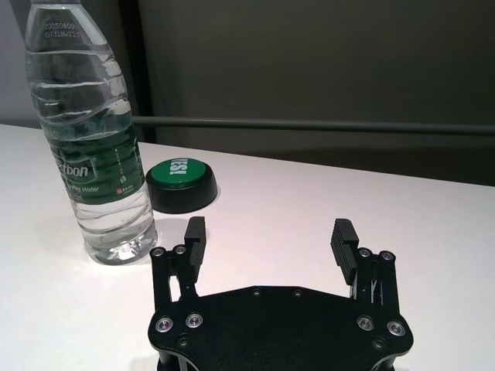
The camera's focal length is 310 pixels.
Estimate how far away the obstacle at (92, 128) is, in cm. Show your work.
True size ~ 5.7 cm
Edge pixels: (47, 139), (132, 120)
Size in pixels = sqrt((132 - 47)**2 + (139 - 120)**2) = 87 px
Depth = focal length * true size / size in pixels = 310 * 5.7 / 87 = 20.3 cm
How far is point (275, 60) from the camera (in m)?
0.799
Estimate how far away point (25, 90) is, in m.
0.542
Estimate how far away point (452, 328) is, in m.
0.212
